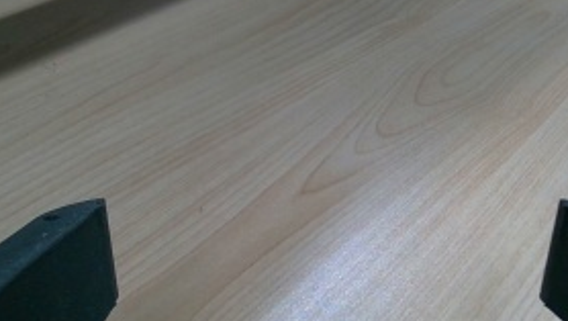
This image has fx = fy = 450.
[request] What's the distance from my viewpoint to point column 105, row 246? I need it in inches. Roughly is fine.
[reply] 3 in
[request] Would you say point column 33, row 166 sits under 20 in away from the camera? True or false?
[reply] True
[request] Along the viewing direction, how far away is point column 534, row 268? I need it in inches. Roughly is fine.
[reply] 8 in
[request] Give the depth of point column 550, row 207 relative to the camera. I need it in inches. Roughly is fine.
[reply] 9 in
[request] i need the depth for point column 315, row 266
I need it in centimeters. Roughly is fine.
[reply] 21 cm
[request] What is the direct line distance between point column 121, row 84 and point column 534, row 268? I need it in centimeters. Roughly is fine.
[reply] 30 cm
